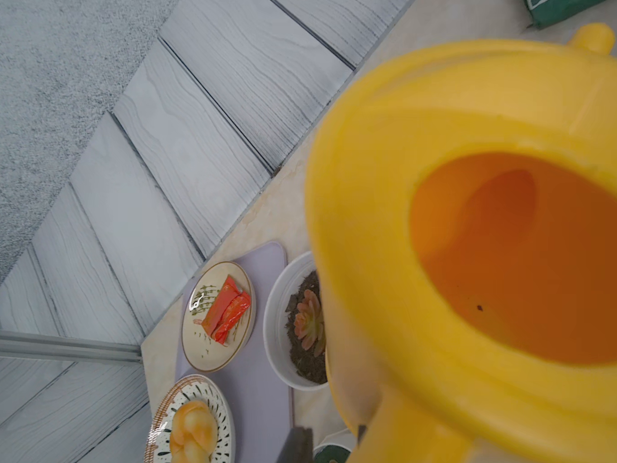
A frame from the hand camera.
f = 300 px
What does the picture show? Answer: A large yellow plastic container with an opening is close to the camera, beside a potted succulent and two plates, one with a red packet, on a light purple tray near a wood-look tiled wall.
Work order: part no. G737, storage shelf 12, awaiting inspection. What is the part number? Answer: The part number is G737.
Does the camera see the red-tipped succulent near (308, 324) from a shorter distance than pixel (140, 441)? (Y/N) Answer: Y
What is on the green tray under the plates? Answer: The tray is light purple, not green.
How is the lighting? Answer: The lighting is soft and rather dim, with no harsh shadows.
What's the z-distance of the white pot near (273, 325) from the camera? Use a full sentence. Answer: Along the camera's viewing axis, the white pot near (273, 325) is 13.1in out.
